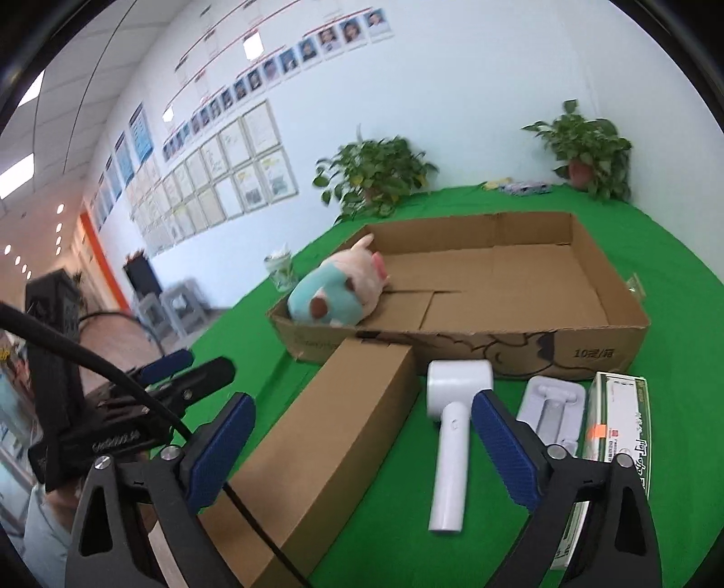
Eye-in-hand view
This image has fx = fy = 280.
Give me the range from the camera to the white stand at (550, 409).
Answer:
0.21 m
Give me the range from the camera to the spot at pixel (412, 291).
Answer:
0.49 m
Give me the range from the camera to the white dryer at (452, 434).
Answer:
0.21 m
Give me the range from the camera to the spot at pixel (488, 113).
Answer:
1.00 m
Give me the range from the camera to the spot at pixel (502, 144).
Answer:
1.07 m
